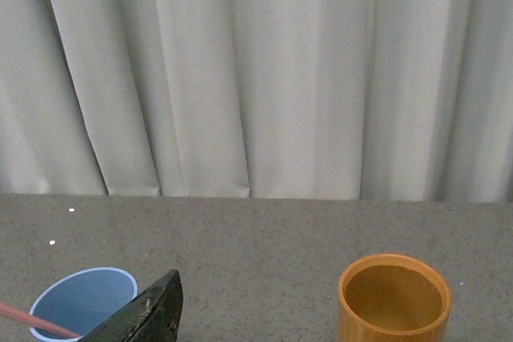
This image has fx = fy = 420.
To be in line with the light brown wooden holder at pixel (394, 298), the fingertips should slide 5.9 cm to the right.
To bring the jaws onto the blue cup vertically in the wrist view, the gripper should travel 18.3 cm down.
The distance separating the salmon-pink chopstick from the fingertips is 28.9 cm.
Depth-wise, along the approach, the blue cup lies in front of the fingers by 17.4 cm.
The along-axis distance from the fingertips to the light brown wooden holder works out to 17.8 cm.
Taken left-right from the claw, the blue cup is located 19.7 cm to the left.
